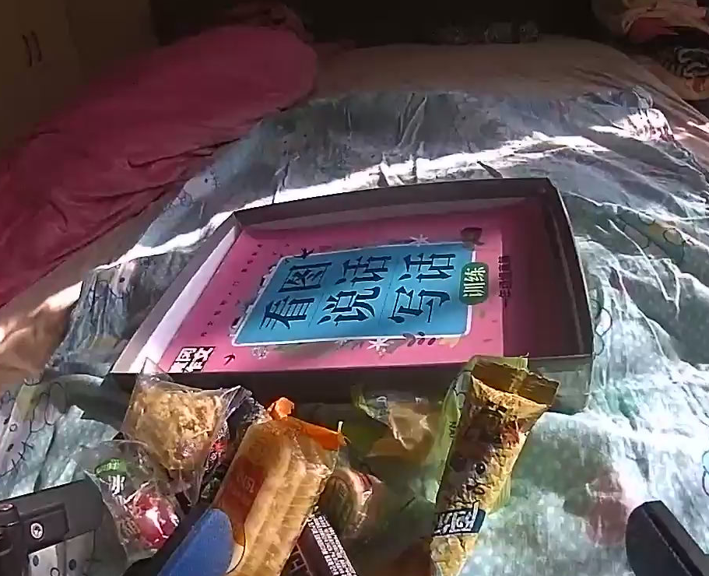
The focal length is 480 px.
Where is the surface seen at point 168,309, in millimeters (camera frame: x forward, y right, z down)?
(365, -150, 13)

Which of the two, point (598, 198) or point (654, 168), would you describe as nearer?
point (598, 198)

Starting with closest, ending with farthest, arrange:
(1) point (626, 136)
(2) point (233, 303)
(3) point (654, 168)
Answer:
(2) point (233, 303) < (3) point (654, 168) < (1) point (626, 136)

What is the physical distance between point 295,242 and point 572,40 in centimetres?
159.8

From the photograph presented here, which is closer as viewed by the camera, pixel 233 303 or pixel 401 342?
pixel 401 342

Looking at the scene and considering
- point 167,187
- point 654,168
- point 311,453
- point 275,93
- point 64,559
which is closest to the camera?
point 311,453

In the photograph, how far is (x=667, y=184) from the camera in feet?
1.399

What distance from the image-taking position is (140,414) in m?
0.225

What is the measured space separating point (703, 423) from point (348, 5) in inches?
84.29

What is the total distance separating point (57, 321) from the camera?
1.513 ft

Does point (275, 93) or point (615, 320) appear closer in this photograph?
point (615, 320)

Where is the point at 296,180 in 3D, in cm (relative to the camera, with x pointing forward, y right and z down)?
(57.2, -7.2, -13.2)

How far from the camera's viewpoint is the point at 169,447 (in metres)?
0.215

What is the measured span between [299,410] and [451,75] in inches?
39.16

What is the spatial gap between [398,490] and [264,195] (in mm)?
415

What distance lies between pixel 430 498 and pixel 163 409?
0.141 m

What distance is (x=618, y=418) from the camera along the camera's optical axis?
0.689ft

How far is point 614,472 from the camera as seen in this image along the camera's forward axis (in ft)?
0.580

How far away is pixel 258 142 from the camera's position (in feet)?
2.426

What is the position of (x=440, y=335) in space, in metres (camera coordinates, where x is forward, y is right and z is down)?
(0.287, 0.052, 0.029)

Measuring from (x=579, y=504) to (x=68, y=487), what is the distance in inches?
8.20

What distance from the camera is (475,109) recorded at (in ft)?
2.062

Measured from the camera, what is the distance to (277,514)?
0.181m
